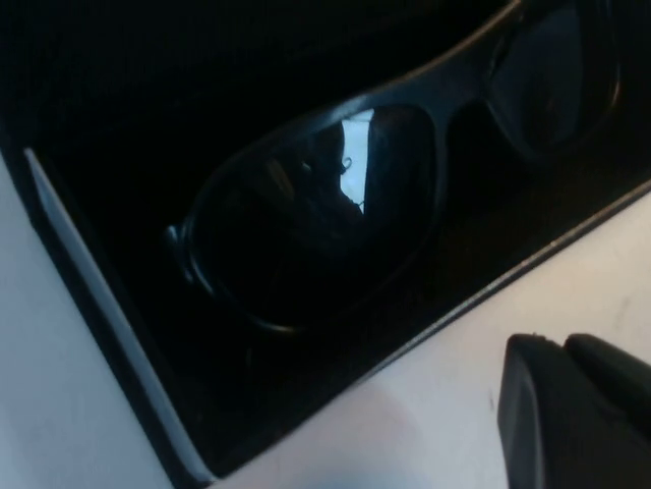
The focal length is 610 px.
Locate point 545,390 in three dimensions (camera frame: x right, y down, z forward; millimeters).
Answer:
(33, 20, 90)

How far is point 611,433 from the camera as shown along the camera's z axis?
0.079 m

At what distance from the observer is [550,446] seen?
0.076 m

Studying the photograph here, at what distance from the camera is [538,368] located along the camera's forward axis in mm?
97

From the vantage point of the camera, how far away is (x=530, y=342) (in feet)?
0.358

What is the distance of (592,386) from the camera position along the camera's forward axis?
9.2 centimetres

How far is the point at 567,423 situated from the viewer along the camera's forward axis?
0.267 feet

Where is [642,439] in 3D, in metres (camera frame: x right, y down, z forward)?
(0.041, 0.024, 0.079)

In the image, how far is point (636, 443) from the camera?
0.254ft

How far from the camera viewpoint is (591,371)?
9.6 centimetres

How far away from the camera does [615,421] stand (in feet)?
0.271
